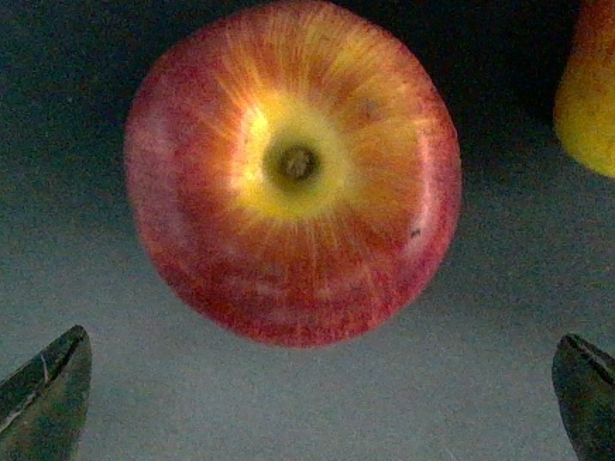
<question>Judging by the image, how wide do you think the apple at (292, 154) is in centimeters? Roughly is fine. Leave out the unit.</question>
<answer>7</answer>
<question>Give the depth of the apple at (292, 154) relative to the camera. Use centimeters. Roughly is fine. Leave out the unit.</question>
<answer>11</answer>
